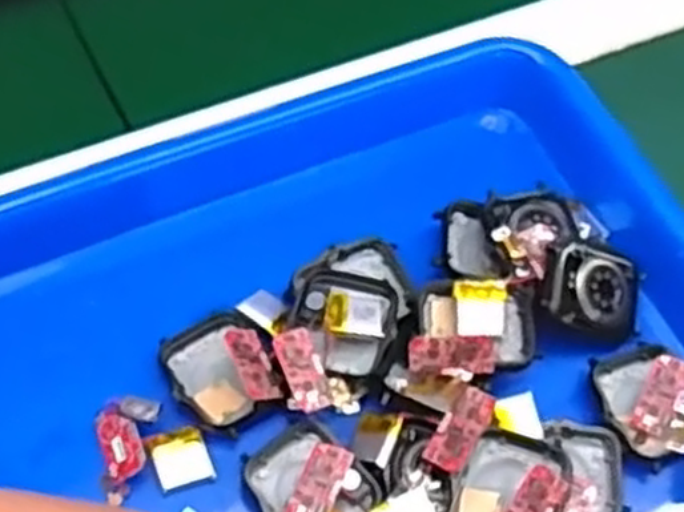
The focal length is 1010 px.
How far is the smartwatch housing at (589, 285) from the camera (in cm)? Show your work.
Opposite edges: (541, 288), (639, 288)
Real size ≈ 3.8 cm
Size in the image = 639 - 541 = 98 px
Distance from the camera = focal length × real size / size in the image = 1010 × 3.8 / 98 = 39.2 cm
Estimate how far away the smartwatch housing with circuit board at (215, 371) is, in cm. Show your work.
Opposite edges: (195, 323), (249, 420)
Real size ≈ 4.1 cm
Size in the image = √((249 - 195)² + (420 - 323)²) = 111 px
Distance from the camera = focal length × real size / size in the image = 1010 × 4.1 / 111 = 37.3 cm
